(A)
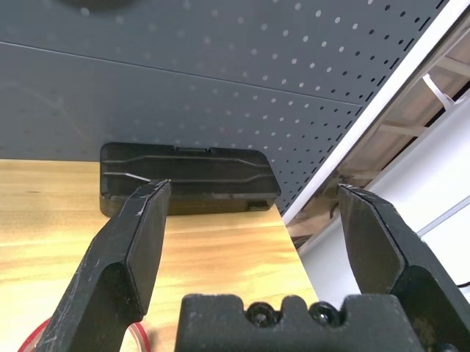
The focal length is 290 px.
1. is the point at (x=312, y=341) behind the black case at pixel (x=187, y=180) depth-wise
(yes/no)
no
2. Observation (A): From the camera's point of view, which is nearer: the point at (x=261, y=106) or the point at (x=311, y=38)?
The point at (x=311, y=38) sits closer.
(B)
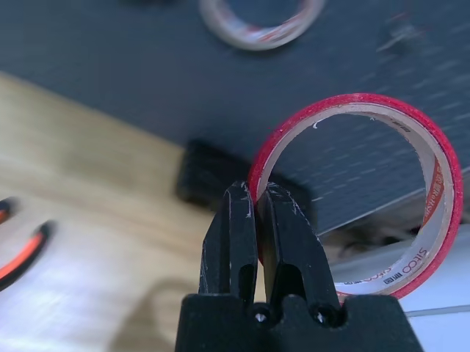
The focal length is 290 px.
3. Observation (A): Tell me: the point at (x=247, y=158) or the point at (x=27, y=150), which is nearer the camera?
The point at (x=27, y=150) is closest.
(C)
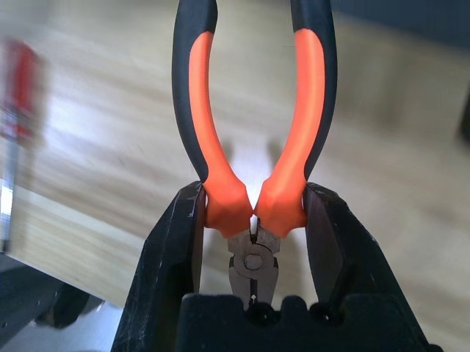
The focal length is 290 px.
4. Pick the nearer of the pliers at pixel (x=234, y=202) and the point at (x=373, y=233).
Should be the pliers at pixel (x=234, y=202).
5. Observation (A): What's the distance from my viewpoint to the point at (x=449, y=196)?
Depth: 16.7 inches.
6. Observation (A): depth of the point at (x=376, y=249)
Somewhere near 3.6 inches.
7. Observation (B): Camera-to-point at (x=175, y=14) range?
I'd say 9.4 inches.
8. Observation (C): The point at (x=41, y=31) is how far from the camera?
11.2 inches or so.
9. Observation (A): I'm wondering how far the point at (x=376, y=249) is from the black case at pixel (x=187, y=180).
Roughly 9.3 inches in a straight line.
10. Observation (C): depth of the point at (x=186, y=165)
9.7 inches.
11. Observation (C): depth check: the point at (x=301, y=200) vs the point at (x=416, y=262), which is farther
My answer is the point at (x=416, y=262).
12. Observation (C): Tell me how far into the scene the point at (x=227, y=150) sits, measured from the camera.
Approximately 9.7 inches.
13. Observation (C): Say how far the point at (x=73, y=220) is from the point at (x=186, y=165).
Straight line: 4.1 inches.
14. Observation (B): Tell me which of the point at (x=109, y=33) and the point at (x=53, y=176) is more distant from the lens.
Looks like the point at (x=53, y=176).
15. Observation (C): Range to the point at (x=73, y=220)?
Its depth is about 9.6 inches.
